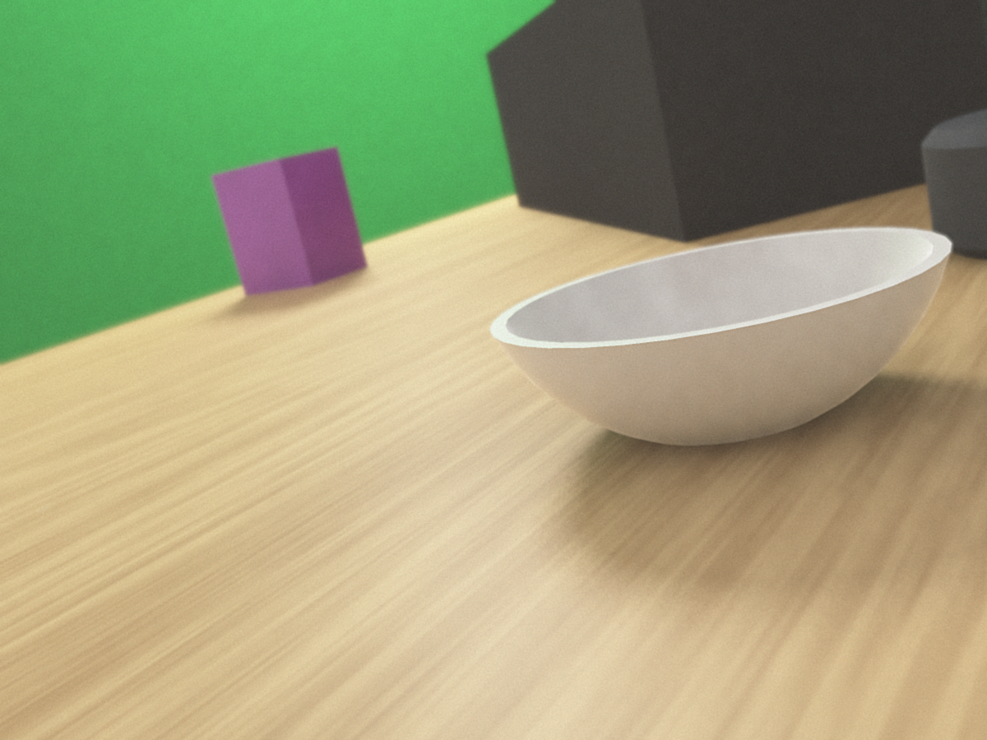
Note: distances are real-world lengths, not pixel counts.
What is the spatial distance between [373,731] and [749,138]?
1.155ft

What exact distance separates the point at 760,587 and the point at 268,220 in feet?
1.647

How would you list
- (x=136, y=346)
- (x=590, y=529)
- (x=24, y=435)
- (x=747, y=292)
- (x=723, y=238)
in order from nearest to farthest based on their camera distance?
1. (x=590, y=529)
2. (x=747, y=292)
3. (x=24, y=435)
4. (x=723, y=238)
5. (x=136, y=346)

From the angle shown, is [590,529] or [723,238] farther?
[723,238]

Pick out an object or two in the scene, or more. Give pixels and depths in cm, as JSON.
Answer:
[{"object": "bowl", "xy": [733, 360], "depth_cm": 15.6}]

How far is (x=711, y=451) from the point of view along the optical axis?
0.587 ft

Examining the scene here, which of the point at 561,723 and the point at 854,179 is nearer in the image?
the point at 561,723

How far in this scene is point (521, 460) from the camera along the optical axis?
19.8cm

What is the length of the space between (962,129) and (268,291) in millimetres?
426

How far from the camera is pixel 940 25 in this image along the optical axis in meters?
0.421

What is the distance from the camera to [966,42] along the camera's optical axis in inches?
16.68

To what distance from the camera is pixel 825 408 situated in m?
0.175

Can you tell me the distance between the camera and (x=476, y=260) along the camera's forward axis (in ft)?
1.740

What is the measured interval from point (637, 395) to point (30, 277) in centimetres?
305.1

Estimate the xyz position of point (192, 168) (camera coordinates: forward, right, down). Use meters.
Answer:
(2.825, -0.838, -0.561)

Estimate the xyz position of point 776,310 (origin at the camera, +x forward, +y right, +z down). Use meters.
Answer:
(0.221, 0.061, -0.013)

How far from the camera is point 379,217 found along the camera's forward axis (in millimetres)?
2859

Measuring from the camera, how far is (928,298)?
168 mm
